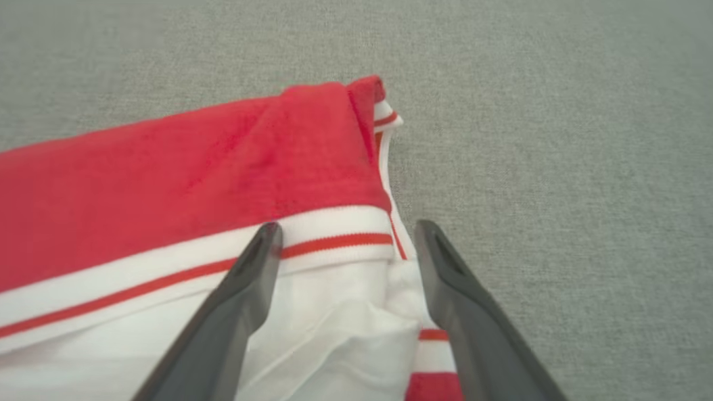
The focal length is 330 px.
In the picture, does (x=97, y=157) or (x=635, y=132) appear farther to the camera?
(x=635, y=132)

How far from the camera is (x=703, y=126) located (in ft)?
0.64

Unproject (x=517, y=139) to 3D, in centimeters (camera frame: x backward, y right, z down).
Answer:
(-17.0, 7.9, -3.0)

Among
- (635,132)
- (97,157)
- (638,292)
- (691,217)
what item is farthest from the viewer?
(635,132)

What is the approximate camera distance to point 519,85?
0.19m

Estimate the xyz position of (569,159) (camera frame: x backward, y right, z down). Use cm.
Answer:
(-16.7, 10.3, -2.0)

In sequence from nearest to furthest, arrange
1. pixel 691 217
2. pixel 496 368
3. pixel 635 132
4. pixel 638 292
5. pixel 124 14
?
pixel 496 368, pixel 638 292, pixel 691 217, pixel 635 132, pixel 124 14

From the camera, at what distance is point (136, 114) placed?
0.16 m

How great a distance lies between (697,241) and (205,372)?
20.3 centimetres

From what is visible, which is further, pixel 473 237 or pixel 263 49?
pixel 263 49

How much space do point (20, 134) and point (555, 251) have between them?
0.822ft

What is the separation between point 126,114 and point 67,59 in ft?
0.22

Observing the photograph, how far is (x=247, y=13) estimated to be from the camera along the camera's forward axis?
0.697 ft

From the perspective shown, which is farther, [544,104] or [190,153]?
[544,104]

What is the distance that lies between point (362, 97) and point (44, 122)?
0.16 m

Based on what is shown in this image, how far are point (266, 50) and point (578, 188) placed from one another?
0.18 meters

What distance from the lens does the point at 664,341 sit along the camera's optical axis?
12.7 cm

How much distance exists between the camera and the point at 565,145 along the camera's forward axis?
6.76 inches

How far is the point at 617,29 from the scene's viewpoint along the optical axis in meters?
0.24

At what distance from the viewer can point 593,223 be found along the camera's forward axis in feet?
0.49

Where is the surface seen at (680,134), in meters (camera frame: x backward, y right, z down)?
(-0.187, 0.178, -0.036)

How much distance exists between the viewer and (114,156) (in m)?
0.11

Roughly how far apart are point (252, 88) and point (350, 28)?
3.15 inches
